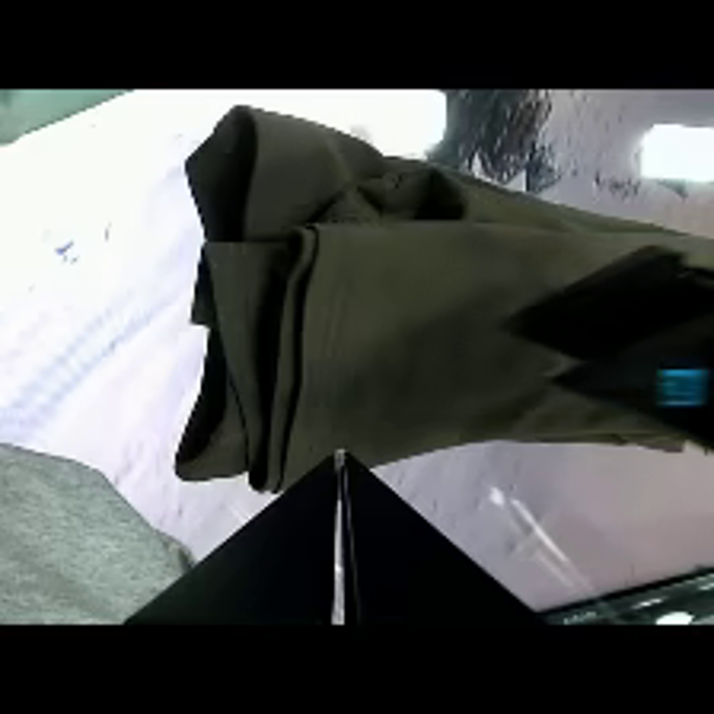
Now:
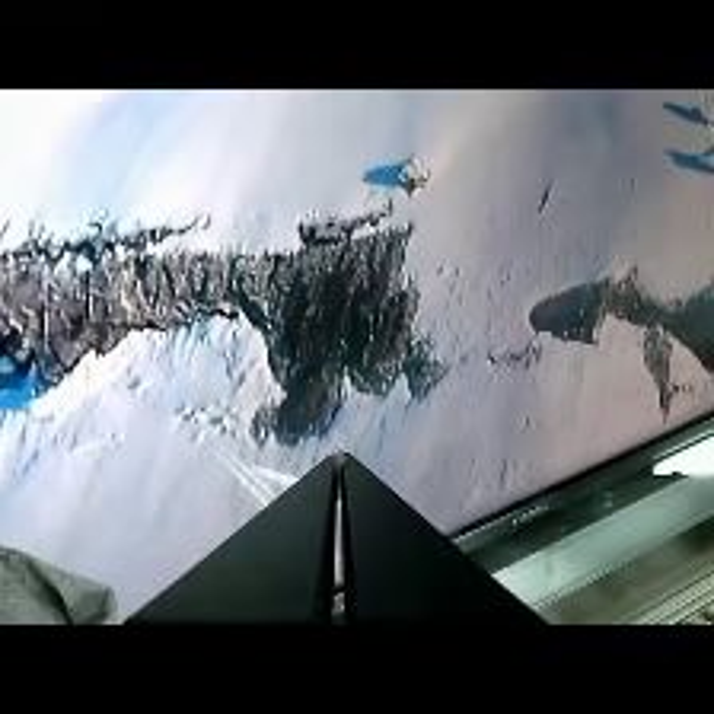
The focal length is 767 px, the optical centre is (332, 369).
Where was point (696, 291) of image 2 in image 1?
out of view
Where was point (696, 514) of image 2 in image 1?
out of view
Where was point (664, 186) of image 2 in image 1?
out of view
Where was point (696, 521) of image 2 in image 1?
out of view
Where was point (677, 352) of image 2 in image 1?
out of view
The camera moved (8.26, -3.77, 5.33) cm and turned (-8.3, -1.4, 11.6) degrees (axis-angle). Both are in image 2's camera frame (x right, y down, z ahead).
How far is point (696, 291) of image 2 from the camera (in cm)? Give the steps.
In image 1: out of view, so can't triangulate
Depth by eye ≈ 51.7 cm
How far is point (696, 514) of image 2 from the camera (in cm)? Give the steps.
In image 1: out of view, so can't triangulate
Depth by eye ≈ 55.7 cm
